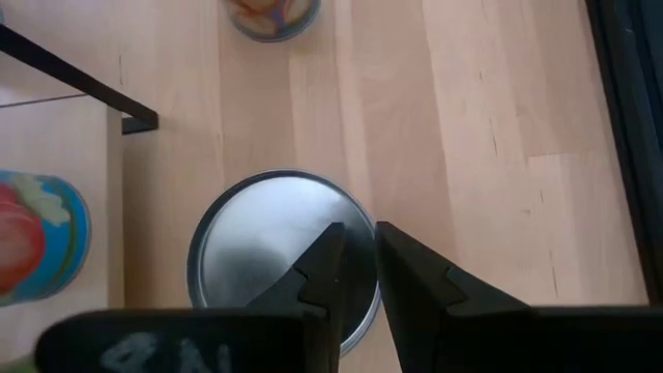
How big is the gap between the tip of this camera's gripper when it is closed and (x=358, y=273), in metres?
0.011

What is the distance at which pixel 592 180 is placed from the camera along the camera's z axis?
19.9 cm

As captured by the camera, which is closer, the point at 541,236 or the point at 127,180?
the point at 541,236

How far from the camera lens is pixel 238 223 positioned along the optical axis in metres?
0.119

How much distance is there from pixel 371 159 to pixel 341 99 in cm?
4.4

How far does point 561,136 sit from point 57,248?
0.920 ft

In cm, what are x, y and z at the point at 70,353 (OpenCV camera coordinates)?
(-2.7, 1.8, 3.5)

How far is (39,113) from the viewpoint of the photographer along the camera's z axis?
0.190 metres

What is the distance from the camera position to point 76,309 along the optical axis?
0.174 m

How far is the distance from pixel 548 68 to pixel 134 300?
0.303 meters

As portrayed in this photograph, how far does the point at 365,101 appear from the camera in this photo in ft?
0.719

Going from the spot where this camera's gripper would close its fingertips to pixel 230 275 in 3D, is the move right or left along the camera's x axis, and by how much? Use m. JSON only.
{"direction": "left", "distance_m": 0.045}

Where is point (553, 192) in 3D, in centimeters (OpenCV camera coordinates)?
(13.4, 0.4, 20.1)

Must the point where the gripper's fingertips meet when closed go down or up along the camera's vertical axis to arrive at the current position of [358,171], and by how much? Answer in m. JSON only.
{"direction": "up", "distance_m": 0.028}

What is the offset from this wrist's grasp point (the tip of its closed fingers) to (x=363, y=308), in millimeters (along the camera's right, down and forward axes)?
(0, 22, 2)

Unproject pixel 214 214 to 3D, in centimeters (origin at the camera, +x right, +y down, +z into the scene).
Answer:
(-4.1, 1.0, 12.0)

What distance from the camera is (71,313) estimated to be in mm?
173

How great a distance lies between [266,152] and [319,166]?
0.119 ft

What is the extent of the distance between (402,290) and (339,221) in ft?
0.125

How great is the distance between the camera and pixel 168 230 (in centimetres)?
22.2

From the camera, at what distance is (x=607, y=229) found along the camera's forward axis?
0.195 m

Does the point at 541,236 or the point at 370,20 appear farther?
the point at 370,20

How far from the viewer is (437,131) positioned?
8.36 inches

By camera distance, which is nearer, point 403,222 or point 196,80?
point 403,222

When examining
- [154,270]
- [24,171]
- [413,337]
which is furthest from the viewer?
[154,270]

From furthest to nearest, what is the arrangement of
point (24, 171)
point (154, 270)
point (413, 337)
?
point (154, 270), point (24, 171), point (413, 337)
